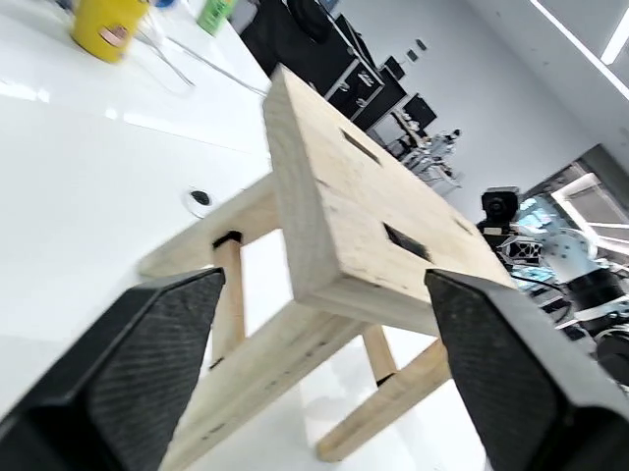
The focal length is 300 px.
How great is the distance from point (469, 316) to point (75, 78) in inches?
20.46

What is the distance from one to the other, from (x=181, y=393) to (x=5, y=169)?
1.041 feet

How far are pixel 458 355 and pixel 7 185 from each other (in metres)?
0.357

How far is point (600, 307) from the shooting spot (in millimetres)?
392

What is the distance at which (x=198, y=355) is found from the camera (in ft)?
0.281

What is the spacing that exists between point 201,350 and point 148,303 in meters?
0.030

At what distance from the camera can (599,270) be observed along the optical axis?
1.321 feet

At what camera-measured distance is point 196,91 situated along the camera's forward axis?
574 millimetres

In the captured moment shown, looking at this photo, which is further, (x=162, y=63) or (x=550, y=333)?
(x=162, y=63)

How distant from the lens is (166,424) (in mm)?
69

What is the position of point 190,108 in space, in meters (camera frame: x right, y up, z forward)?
(-0.229, 0.261, 0.524)

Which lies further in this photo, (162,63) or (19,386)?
(162,63)

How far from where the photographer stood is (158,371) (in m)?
0.066

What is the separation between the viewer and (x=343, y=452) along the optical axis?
0.290 m

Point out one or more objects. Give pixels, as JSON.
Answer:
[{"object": "stool", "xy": [364, 236]}]

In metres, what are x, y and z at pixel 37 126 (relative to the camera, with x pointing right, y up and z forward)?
(-0.289, 0.134, 0.301)

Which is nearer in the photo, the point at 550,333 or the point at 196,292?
the point at 550,333

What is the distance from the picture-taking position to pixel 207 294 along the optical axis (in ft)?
0.300
